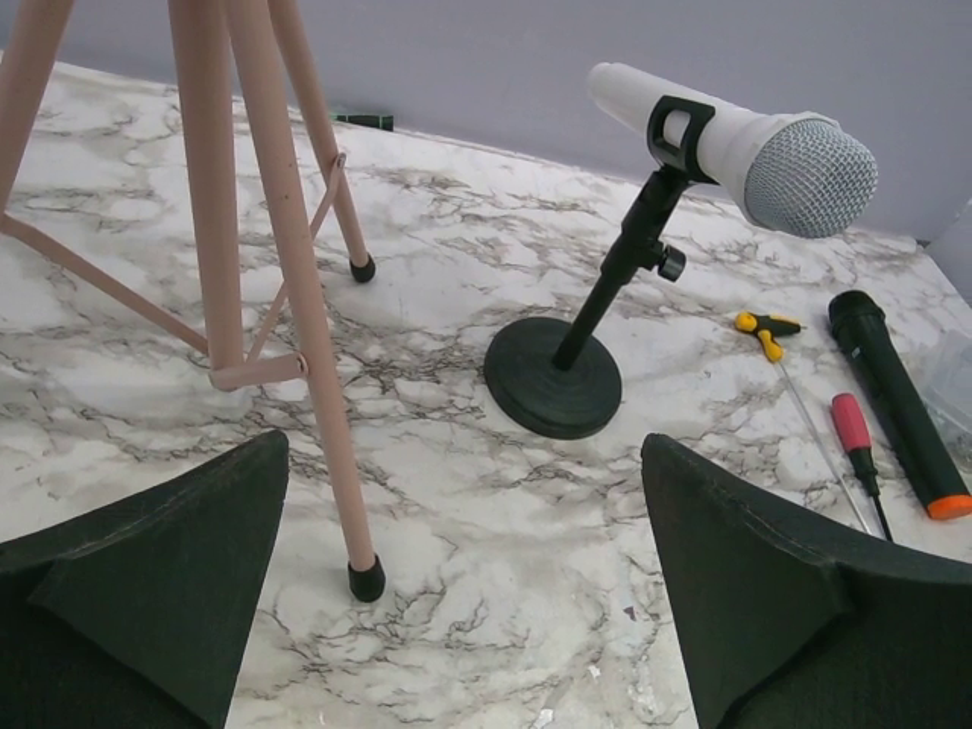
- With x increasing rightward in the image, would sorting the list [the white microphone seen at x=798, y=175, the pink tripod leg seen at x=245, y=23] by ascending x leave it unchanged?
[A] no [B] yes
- A
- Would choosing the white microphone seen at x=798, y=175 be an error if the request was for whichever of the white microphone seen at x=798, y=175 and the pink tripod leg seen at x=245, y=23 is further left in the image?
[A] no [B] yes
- B
